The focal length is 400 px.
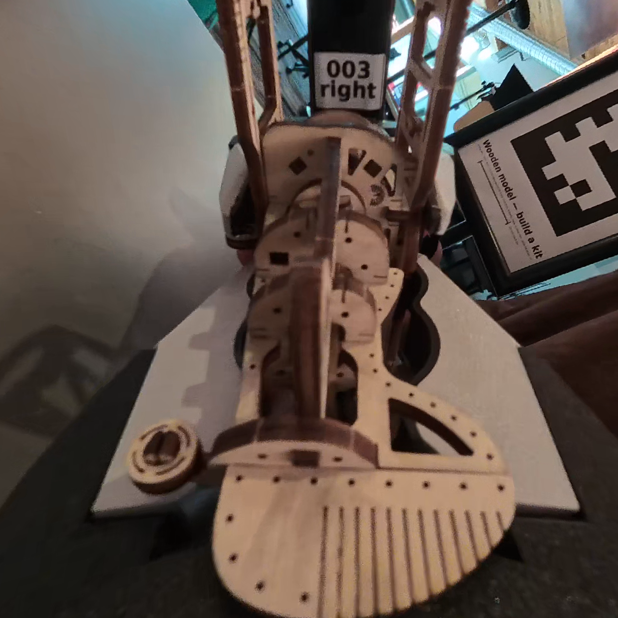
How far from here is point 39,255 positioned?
17.1 centimetres

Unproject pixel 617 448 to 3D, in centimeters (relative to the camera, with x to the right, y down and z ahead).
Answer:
(5.4, 2.4, 6.6)

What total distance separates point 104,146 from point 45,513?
0.711 ft

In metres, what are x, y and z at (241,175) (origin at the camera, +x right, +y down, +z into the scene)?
(-0.020, -0.042, 0.127)

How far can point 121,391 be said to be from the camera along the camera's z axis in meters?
0.085

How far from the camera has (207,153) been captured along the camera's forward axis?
333 millimetres

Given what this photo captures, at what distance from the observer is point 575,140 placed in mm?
483

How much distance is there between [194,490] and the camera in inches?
2.61

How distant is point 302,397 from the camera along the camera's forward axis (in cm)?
6.5

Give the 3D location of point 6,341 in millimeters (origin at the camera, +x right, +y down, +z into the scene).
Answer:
(-102, 11, 148)

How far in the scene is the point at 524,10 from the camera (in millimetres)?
2939

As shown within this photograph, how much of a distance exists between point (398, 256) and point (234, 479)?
7.8 cm

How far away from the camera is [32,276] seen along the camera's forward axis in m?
0.165

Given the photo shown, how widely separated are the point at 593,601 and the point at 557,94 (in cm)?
62.8

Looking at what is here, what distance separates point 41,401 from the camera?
5.87 inches

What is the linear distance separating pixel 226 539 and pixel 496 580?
0.113 ft

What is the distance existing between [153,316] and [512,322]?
28.4 cm
